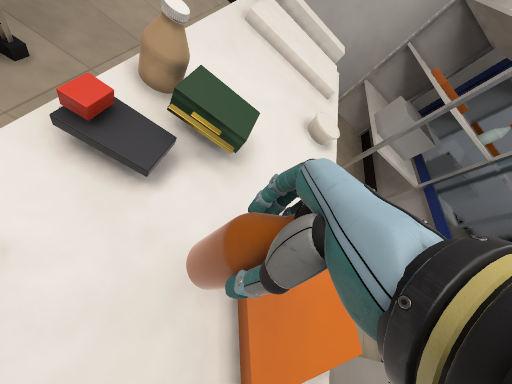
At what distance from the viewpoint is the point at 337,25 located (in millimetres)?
2473

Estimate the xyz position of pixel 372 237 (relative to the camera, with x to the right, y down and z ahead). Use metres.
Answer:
(0.042, 0.016, 0.071)

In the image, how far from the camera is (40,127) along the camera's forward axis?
0.977 feet

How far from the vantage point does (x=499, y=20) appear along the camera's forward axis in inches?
58.84

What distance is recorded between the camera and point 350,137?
2.983m

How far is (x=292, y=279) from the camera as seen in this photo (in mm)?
106

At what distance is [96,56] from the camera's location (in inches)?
47.99

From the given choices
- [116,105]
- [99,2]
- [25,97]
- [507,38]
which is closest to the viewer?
[116,105]

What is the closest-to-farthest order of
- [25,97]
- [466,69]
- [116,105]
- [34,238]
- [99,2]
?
1. [34,238]
2. [116,105]
3. [25,97]
4. [99,2]
5. [466,69]

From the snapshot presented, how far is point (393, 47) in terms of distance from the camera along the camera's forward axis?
249.0cm

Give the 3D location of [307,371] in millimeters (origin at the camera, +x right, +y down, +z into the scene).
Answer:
(89, 309, 338)

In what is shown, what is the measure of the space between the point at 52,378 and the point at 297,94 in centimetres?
96.1

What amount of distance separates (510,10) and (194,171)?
7.828 feet

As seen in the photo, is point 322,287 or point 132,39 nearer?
point 322,287

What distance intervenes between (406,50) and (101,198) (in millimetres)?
3189

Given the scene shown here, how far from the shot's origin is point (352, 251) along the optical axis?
0.073 meters

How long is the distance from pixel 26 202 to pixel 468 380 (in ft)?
1.339

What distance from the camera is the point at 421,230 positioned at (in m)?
0.070

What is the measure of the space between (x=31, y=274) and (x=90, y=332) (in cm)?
9.9

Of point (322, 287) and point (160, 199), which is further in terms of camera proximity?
point (322, 287)

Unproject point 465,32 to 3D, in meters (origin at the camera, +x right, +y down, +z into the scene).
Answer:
(2.147, -1.635, 2.011)

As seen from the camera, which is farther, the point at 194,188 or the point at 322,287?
the point at 322,287

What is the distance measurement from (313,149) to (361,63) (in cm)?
284.0
